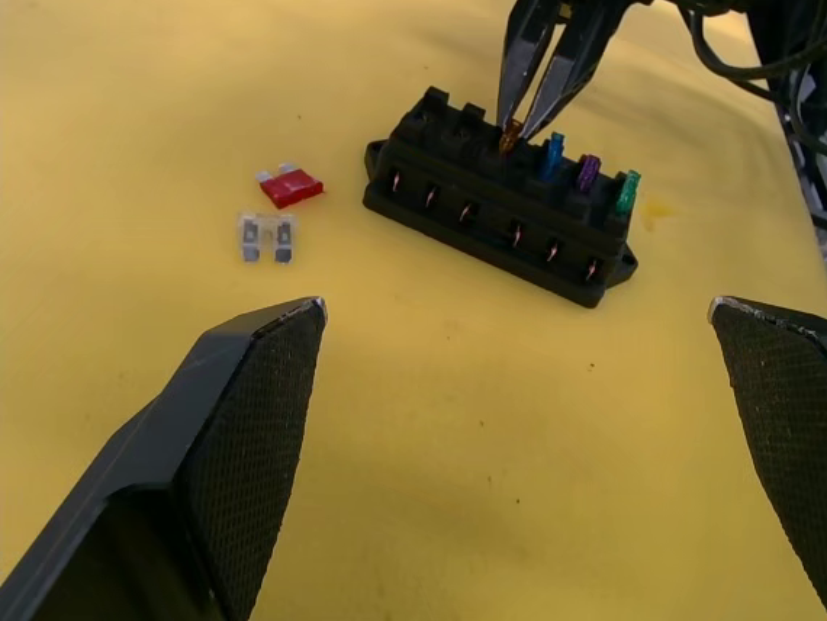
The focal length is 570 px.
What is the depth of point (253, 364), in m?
0.071
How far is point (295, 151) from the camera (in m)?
0.231
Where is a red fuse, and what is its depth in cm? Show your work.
Location: (292, 186)
Edge pixels: (265, 192), (309, 176)
Span in pixels = √((309 − 265)² + (192 − 176)²) = 47 px
Real span ≈ 1.7 cm
Distance = focal length × real span / span in pixels = 570 × 1.7 / 47 = 20.6 cm
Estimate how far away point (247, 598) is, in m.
0.069
